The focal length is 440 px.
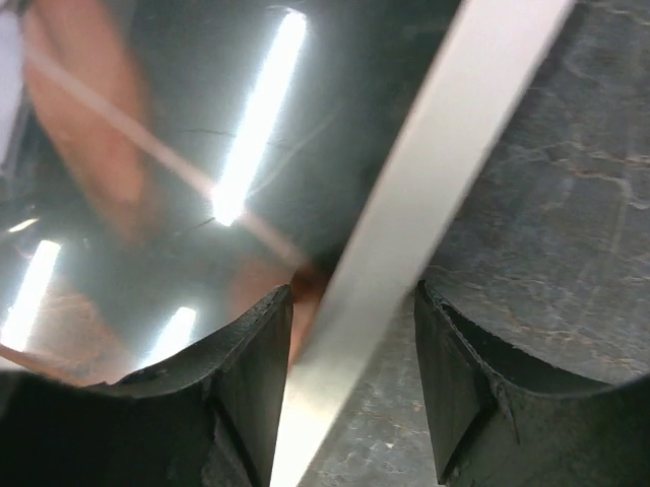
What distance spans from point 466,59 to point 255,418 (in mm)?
105

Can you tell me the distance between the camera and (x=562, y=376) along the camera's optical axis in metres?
0.070

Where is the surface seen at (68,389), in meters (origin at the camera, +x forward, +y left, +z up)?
(0.042, 0.023, -0.013)

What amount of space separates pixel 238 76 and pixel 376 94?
4.3 centimetres

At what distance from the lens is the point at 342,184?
5.54 inches

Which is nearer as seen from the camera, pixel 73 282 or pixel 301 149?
pixel 301 149

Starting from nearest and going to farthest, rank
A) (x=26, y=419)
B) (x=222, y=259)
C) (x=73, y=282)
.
1. (x=26, y=419)
2. (x=222, y=259)
3. (x=73, y=282)

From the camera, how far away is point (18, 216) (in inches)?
6.93

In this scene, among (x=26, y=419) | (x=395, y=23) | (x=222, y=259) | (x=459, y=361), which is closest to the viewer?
(x=26, y=419)

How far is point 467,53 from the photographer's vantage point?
116 mm

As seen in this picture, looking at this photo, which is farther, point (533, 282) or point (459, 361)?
point (533, 282)

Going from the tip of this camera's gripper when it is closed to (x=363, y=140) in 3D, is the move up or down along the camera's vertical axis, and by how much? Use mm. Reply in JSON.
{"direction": "up", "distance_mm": 49}

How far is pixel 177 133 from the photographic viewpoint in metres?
0.147

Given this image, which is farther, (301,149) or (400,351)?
(400,351)

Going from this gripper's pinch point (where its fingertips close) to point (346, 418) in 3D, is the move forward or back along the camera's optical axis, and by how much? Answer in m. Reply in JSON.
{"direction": "forward", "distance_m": 0.031}

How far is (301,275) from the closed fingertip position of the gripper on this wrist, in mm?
20

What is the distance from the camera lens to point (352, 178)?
0.457 feet

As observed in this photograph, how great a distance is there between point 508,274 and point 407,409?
0.226ft

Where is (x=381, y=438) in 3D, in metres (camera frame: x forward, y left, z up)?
(0.180, -0.024, -0.081)

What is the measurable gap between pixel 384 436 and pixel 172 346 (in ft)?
0.309

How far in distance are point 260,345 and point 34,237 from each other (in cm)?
12.8

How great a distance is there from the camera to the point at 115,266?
0.174 metres

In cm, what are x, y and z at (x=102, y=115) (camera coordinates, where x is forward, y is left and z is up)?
(15.1, 7.4, 4.3)

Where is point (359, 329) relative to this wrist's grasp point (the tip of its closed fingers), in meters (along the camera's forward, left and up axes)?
(0.002, -0.002, -0.012)

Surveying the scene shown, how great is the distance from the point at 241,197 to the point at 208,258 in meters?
0.028

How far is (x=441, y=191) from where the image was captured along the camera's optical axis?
13.1 cm

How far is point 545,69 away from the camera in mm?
118
